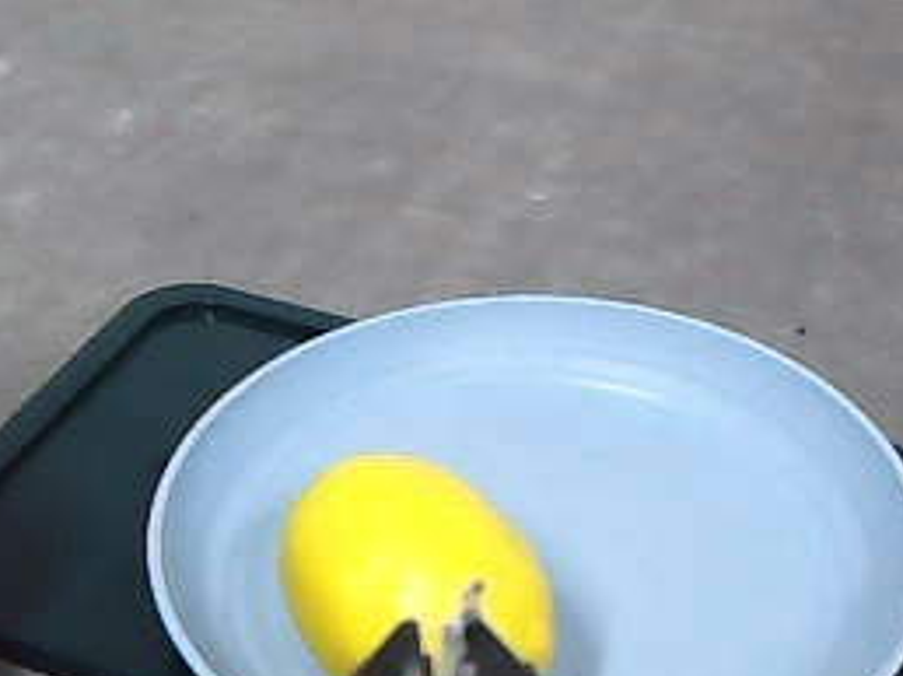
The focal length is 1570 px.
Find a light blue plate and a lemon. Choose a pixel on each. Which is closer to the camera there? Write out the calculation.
Light blue plate: pixel (719, 520), depth ≈ 43.3 cm
Lemon: pixel (393, 537), depth ≈ 36.1 cm
Compare the depths: 36.1 < 43.3
Answer: lemon
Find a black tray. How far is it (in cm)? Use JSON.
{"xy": [19, 562], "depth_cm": 43.7}
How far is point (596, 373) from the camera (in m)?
0.477
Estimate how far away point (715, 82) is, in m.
0.675
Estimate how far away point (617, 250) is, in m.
0.568
